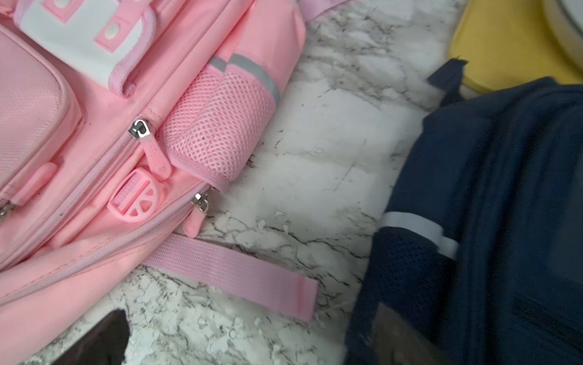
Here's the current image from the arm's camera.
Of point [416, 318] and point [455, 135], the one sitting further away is point [455, 135].
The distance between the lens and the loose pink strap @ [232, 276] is 7.1 inches.
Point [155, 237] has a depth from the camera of 6.3 inches.
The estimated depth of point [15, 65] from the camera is 5.9 inches.
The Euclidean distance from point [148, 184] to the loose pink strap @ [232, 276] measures 3.2 inches.
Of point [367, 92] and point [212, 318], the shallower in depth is point [212, 318].
